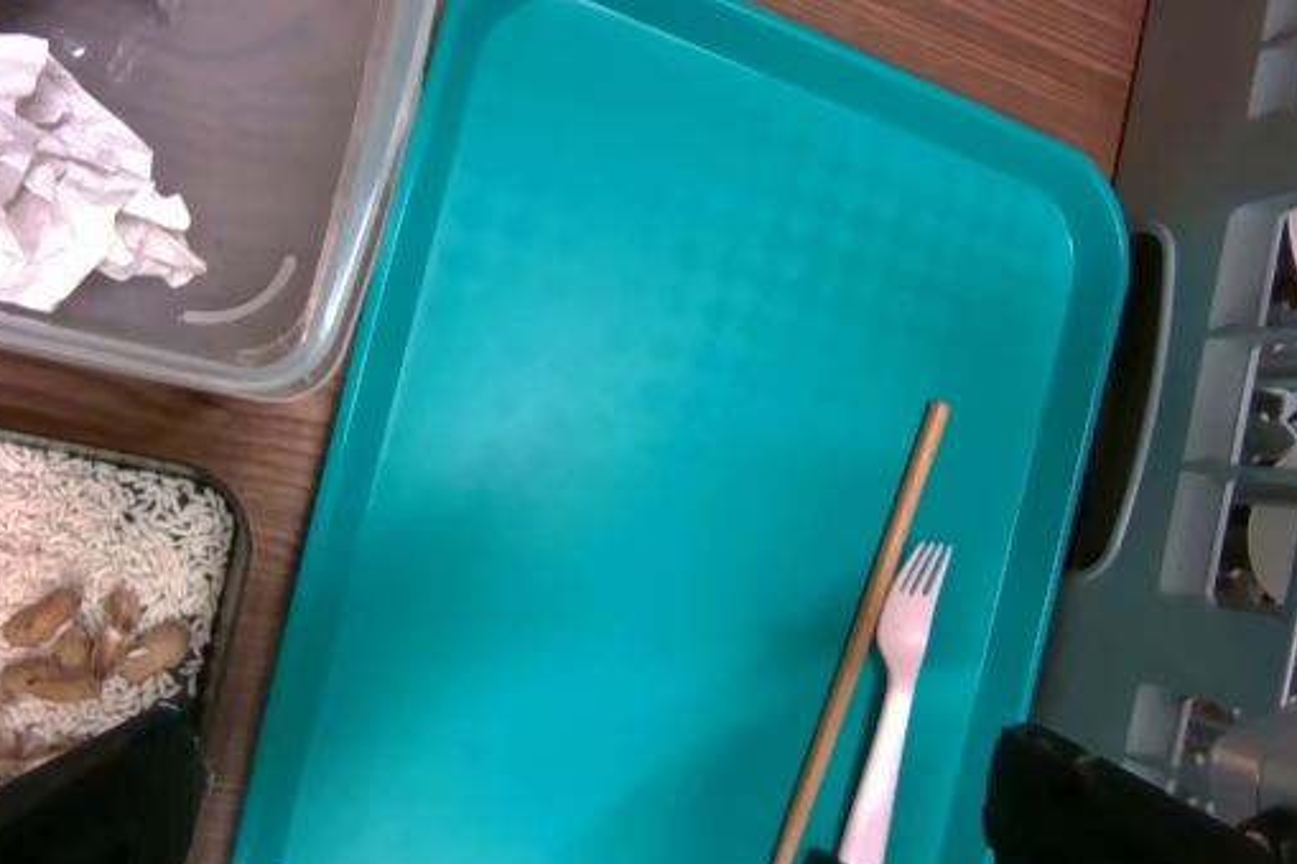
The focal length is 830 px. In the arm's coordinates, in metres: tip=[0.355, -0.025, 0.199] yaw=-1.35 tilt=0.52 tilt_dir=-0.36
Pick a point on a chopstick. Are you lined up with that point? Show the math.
Chopstick: at (867, 615)
Going straight down, the gripper lands at: (420, 539)
Error right in the picture ≈ 0.179 m
Error up in the picture ≈ -0.035 m
Picture right, in the arm's axes = (cos(yaw), sin(yaw)) = (cos(-1.35), sin(-1.35)) = (0.219, -0.976)
Picture up, in the arm's axes = (-sin(yaw), cos(yaw)) = (0.976, 0.219)
Move = error right × picture right + error up × picture up = 0.179 × (0.219, -0.976) + (-0.035) × (0.976, 0.219) = (0.005, -0.182) m
Target = tip + move = (0.355, -0.025) + (0.005, -0.182) = (0.360, -0.207) m
Distance to move = √(0.005² + (-0.182)²) = 0.182 m
Lined up (within 0.02 m)? 0.182 ≥ 0.02, so no
